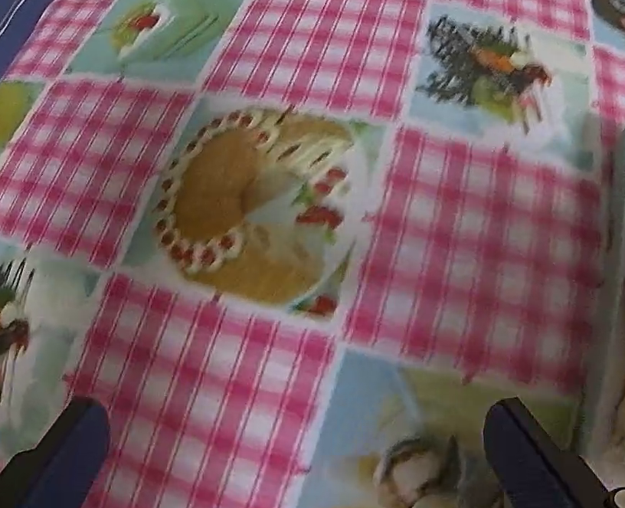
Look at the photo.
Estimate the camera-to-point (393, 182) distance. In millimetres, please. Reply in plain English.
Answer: Around 241 mm.
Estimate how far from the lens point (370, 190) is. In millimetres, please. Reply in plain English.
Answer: That's 239 mm.
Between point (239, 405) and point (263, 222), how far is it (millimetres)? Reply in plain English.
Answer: Straight line: 92 mm.
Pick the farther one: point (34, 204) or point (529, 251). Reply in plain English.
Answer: Point (34, 204) is the farther one.
